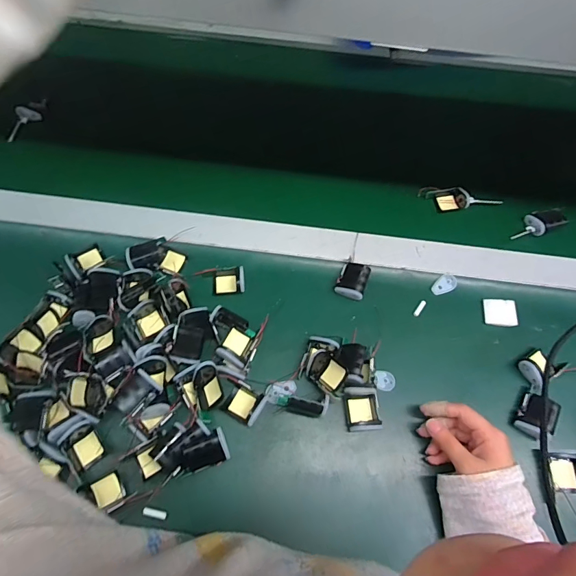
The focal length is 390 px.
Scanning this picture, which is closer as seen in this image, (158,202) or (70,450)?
(70,450)

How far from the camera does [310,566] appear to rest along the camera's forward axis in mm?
272

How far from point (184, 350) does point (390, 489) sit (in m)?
0.27

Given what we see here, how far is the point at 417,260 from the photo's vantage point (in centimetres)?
52.1

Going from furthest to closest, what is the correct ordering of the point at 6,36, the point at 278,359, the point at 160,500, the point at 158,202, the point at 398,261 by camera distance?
the point at 158,202 → the point at 398,261 → the point at 278,359 → the point at 160,500 → the point at 6,36

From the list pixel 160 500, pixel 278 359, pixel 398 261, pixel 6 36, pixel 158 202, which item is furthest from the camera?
pixel 158 202

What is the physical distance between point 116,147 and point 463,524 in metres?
0.76

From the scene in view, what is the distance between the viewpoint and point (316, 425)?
427 mm

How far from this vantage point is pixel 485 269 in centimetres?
51.9

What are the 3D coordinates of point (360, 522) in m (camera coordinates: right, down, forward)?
(0.074, 0.239, 0.394)

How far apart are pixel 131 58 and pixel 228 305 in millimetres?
485

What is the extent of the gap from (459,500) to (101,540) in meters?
0.32

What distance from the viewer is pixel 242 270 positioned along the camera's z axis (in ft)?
1.63

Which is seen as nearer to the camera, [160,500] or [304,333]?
[160,500]

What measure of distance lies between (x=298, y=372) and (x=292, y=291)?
10.6cm

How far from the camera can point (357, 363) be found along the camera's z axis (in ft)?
1.41

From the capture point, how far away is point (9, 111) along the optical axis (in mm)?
600

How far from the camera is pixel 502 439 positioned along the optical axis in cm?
37.4

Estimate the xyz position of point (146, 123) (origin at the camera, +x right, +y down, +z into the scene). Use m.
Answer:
(-0.264, -0.306, 0.717)

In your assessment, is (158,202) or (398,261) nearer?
(398,261)

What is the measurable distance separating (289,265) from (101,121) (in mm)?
454

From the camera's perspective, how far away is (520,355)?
1.559 feet

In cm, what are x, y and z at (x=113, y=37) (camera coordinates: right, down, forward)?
(-28.4, -40.7, 62.7)
